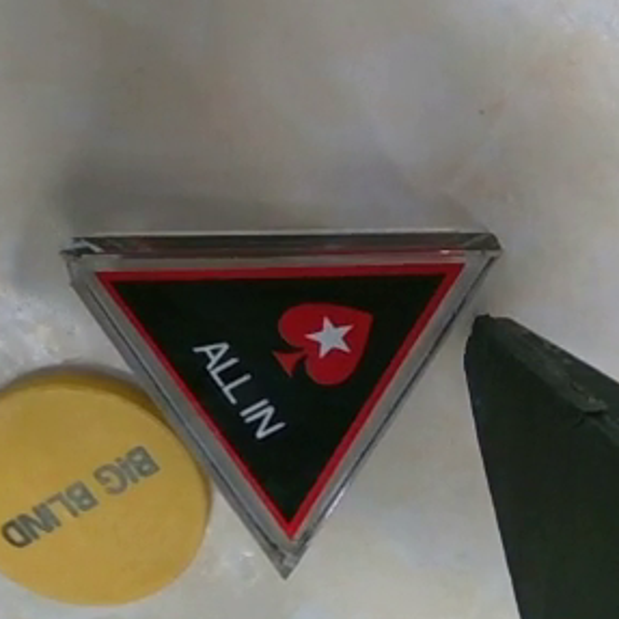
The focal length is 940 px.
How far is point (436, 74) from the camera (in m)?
0.143
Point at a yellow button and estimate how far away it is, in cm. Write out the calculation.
Position in the image: (78, 490)
Endpoints: (1, 393), (153, 592)
Size in the image = sqrt((153 - 1)^2 + (592 - 393)^2) = 250 px
True size ≈ 4.8 cm
Distance = focal length * true size / size in the image = 940 * 4.8 / 250 = 18.0 cm
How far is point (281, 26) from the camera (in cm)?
14.3
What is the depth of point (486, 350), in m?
0.141
